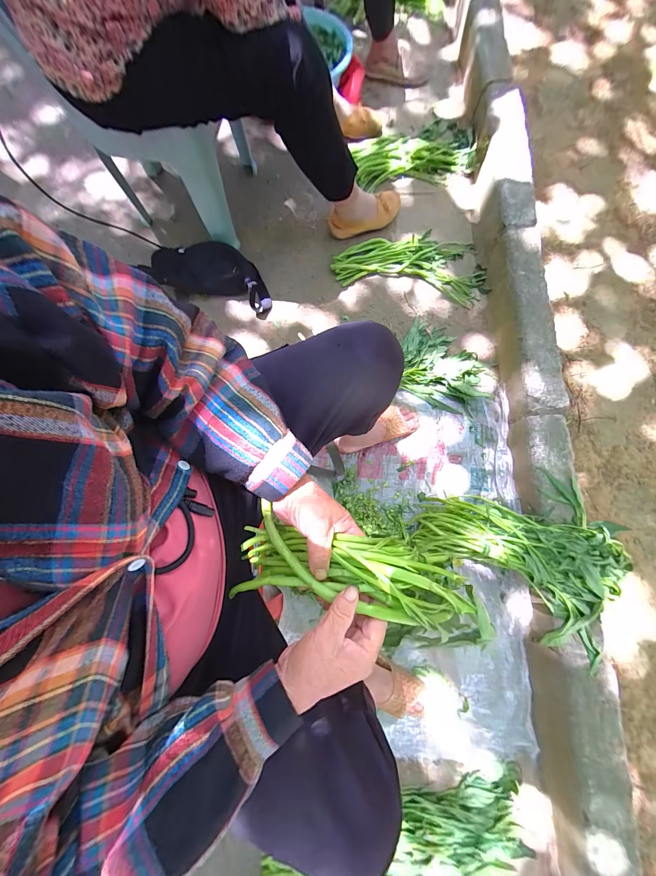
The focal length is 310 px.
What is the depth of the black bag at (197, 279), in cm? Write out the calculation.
Opposite edges: (138, 267), (272, 306)
True size ~ 40.1 cm
Size in the image = sqrt((272 - 138)**2 + (306 - 267)**2) = 140 px
Distance from the camera = focal length * true size / size in the image = 310 * 40.1 / 140 = 88.8 cm
